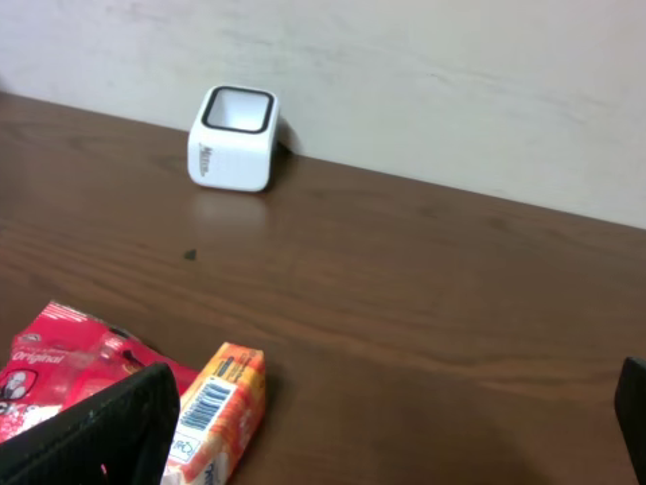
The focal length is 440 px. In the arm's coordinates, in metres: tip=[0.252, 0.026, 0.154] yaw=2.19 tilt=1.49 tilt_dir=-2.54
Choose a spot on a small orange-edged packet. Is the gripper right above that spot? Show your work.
Small orange-edged packet: pixel (225, 395)
Where the gripper would land: below the image
Offset right in the image ≈ -0.066 m
Offset up in the image ≈ 0.084 m
Image right, in the arm's axes = (cos(yaw), sin(yaw)) = (cos(2.19), sin(2.19)) = (-0.580, 0.814)
Image up, in the arm's axes = (-sin(yaw), cos(yaw)) = (-0.814, -0.580)
Move = offset right * image right + offset up * image up = -0.066 * (-0.580, 0.814) + 0.084 * (-0.814, -0.580) = (-0.030, -0.102) m
New position = tip + move = (0.252, 0.026) + (-0.030, -0.102) = (0.222, -0.076) m
Length of the move = sqrt((-0.030)^2 + (-0.102)^2) = 0.106 m
Lined up (within 0.02 m)? 0.106 >= 0.02, so no
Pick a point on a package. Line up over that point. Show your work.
Package: pixel (76, 354)
Where the gripper would land: below the image
Offset right in the image ≈ -0.153 m
Offset up in the image ≈ 0.107 m
Image right, in the arm's axes = (cos(yaw), sin(yaw)) = (cos(2.19), sin(2.19)) = (-0.580, 0.814)
Image up, in the arm's axes = (-sin(yaw), cos(yaw)) = (-0.814, -0.580)
Move = offset right * image right + offset up * image up = -0.153 * (-0.580, 0.814) + 0.107 * (-0.814, -0.580) = (0.002, -0.187) m
New position = tip + move = (0.252, 0.026) + (0.002, -0.187) = (0.254, -0.161) m
Length of the move = sqrt(0.002^2 + (-0.187)^2) = 0.187 m
Lined up to begin with (within 0.02 m)? 0.187 >= 0.02, so no
